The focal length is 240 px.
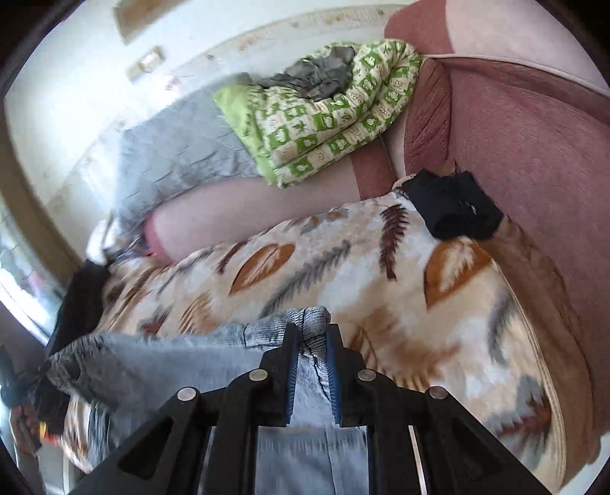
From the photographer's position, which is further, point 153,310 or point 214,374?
point 153,310

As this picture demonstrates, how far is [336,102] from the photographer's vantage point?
1.200ft

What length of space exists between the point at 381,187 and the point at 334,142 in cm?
18.3

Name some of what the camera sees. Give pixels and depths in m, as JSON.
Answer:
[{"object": "folded green-and-white quilt", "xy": [324, 117], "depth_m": 0.369}, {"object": "black garment", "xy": [453, 205], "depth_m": 0.361}, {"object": "blanket", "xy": [361, 274], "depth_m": 0.379}, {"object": "pants", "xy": [164, 357], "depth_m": 0.163}, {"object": "pink sofa backrest", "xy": [243, 205], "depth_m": 0.557}]

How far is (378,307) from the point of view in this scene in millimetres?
329

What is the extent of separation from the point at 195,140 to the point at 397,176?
51.4 centimetres

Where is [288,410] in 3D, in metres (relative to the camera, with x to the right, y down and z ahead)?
(-0.007, 0.048, 0.068)

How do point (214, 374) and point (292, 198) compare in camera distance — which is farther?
point (292, 198)

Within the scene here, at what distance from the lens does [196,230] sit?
596 millimetres

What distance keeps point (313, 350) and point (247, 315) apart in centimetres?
30.0

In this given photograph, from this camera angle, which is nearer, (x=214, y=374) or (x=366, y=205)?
(x=214, y=374)

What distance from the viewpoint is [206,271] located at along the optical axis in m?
0.533

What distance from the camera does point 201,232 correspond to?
59.8 centimetres

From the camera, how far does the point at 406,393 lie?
6.8 cm

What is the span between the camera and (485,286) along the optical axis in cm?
27.7

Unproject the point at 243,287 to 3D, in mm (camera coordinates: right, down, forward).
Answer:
(-130, 39, 456)

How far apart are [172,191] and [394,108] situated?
0.584 m

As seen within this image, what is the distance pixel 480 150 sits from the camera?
355 millimetres
